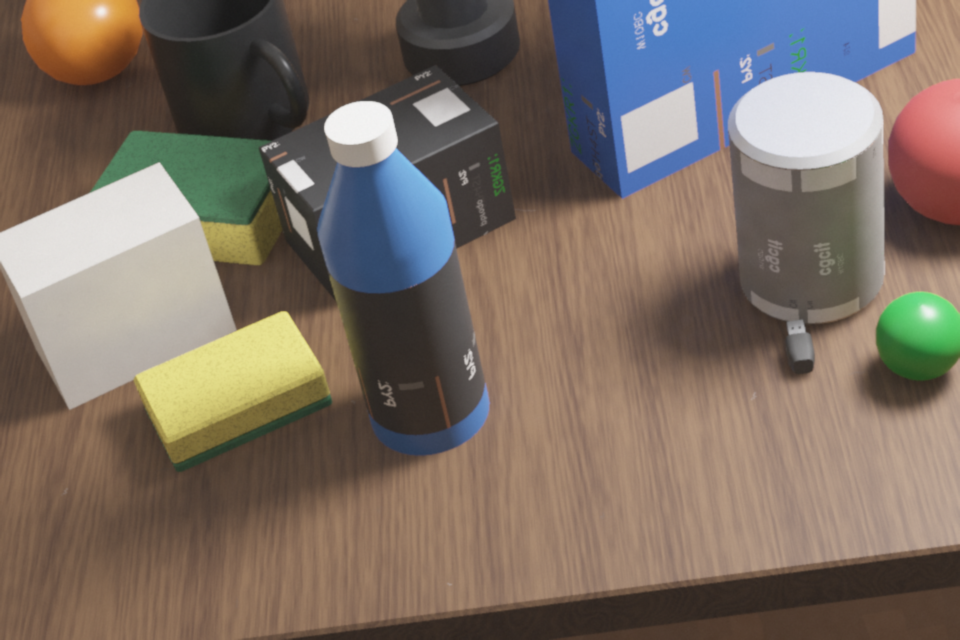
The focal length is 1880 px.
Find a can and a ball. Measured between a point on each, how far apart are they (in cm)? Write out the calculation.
Can: pixel (808, 196), depth ≈ 89.7 cm
Ball: pixel (919, 336), depth ≈ 89.2 cm
Offset in the image plane ≈ 8.4 cm
Depth offset = 89.7 - 89.2 = 0.5 cm
Straight-line distance = √(offset in the image plane² + depth offset²) = √(8.4² + 0.5²) = 8.4 cm
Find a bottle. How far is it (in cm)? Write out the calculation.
Position in the image: (399, 289)
Edges: (334, 292), (459, 264)
Size in the image = √((459 - 334)² + (292 - 264)²) = 128 px
Physical size ≈ 6.0 cm
Depth = focal length × physical size / size in the image = 1880 × 6.0 / 128 = 88.1 cm
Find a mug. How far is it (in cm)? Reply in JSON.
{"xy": [227, 66], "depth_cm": 109.8}
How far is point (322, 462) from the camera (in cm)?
94.3
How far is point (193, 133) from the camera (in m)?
1.140
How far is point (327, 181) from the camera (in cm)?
99.4
